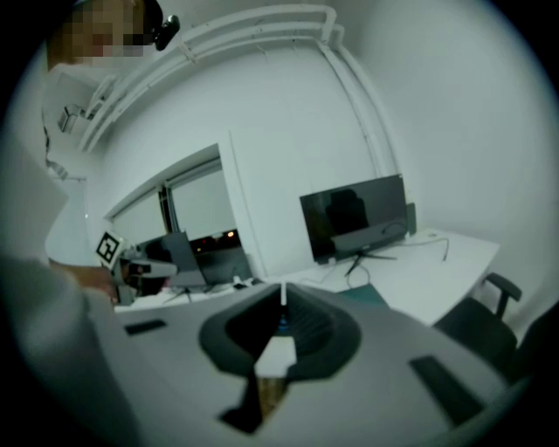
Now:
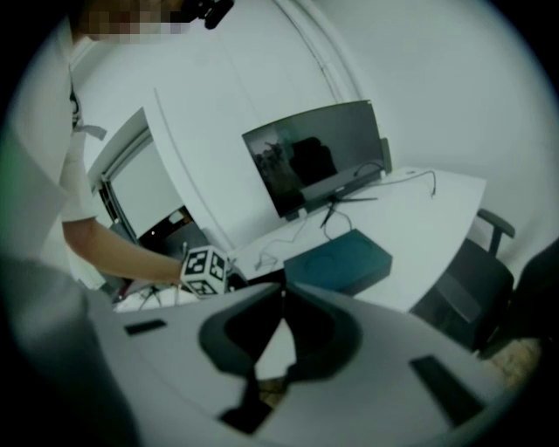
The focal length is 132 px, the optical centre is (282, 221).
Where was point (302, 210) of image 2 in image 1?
[332, 259]
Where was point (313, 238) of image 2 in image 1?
[337, 284]
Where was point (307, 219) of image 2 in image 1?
[335, 266]
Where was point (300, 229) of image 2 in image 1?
[327, 273]
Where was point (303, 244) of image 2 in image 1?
[328, 287]
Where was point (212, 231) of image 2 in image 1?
[254, 258]
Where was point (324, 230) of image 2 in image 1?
[347, 279]
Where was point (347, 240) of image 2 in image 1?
[362, 292]
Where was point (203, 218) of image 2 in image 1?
[249, 244]
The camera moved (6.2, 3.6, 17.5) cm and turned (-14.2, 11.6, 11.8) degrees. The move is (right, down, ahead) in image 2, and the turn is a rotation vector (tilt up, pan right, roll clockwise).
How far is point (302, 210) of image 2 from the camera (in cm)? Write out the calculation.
In image 1: (332, 259)
Lens distortion: small
Without the rotation = (332, 259) rotated by (14.2, -11.6, -11.8) degrees = (305, 217)
Parallax in y = 217 - 210 = 7 px, too small to triangulate
Estimated depth: about 68.5 cm
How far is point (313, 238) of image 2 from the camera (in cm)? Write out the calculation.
In image 1: (337, 284)
Lens distortion: too large to triangulate
Estimated depth: about 52.2 cm
